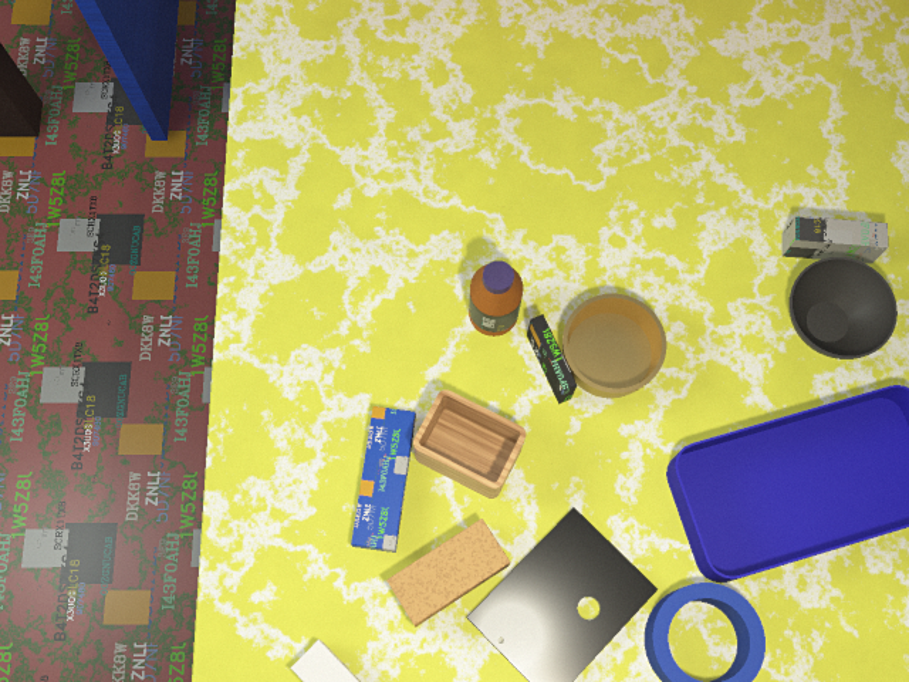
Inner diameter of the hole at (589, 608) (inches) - 0.9 inches
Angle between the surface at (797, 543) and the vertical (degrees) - 90 degrees
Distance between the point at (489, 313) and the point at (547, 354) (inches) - 2.8 inches
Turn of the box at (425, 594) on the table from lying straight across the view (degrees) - 33 degrees
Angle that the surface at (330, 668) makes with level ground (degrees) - 1 degree
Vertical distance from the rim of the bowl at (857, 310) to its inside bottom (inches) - 1.9 inches
